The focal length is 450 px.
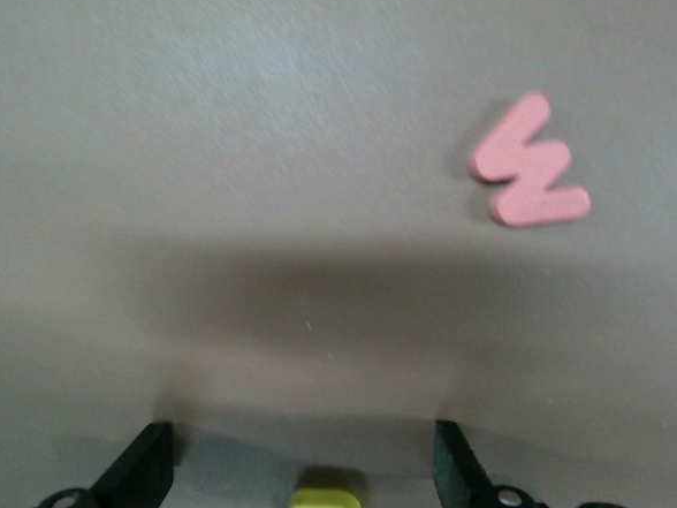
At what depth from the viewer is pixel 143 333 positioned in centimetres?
13.7

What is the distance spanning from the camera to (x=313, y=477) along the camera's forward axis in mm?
145

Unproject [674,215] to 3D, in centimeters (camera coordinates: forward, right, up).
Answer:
(13.0, 9.7, 1.1)

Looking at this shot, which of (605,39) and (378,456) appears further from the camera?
(378,456)

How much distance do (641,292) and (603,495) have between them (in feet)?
0.228

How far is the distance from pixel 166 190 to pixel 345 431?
0.093 meters

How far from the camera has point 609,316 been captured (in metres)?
0.135

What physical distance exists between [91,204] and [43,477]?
9.5 cm

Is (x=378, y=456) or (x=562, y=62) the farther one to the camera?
(x=378, y=456)

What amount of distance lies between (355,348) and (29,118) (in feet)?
0.381

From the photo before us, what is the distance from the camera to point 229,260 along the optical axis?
133mm

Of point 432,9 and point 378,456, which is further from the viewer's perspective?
point 378,456

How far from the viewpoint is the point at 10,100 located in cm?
12.5

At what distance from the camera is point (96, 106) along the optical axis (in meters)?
0.126

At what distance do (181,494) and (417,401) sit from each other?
0.085 meters

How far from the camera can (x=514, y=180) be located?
0.408ft

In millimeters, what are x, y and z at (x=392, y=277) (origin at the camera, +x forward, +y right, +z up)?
(133, 16, -7)

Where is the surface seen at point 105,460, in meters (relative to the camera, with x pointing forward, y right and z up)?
(0.144, -0.077, -0.068)

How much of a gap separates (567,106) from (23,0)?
15.2 cm

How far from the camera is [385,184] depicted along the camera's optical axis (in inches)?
5.07

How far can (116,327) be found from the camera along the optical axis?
13.6cm
